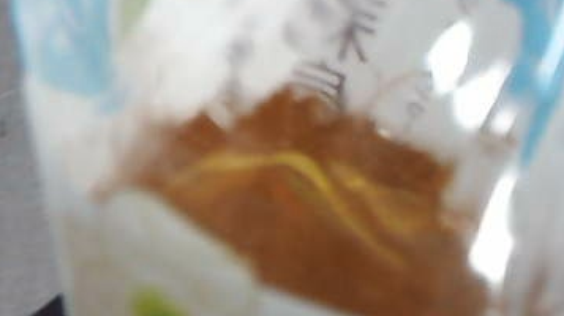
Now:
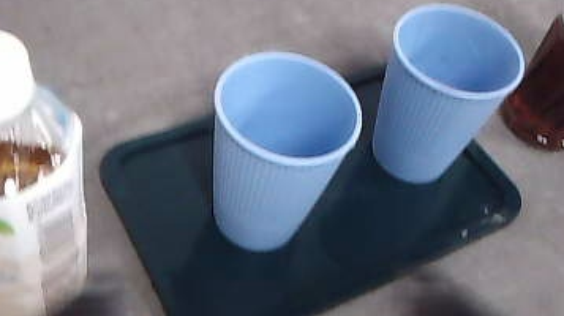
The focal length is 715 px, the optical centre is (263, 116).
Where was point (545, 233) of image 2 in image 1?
out of view
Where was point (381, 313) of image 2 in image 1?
out of view
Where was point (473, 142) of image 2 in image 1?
out of view
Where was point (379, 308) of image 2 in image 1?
out of view
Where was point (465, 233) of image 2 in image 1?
out of view
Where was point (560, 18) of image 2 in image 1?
out of view
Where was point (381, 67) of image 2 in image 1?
out of view
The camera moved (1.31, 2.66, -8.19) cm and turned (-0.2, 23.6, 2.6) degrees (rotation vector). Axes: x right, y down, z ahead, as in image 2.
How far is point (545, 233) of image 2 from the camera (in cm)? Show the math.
Match in image 1: out of view, so can't triangulate
Depth ≈ 51.1 cm
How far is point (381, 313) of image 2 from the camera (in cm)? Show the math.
Match in image 1: out of view, so can't triangulate
Depth ≈ 44.8 cm
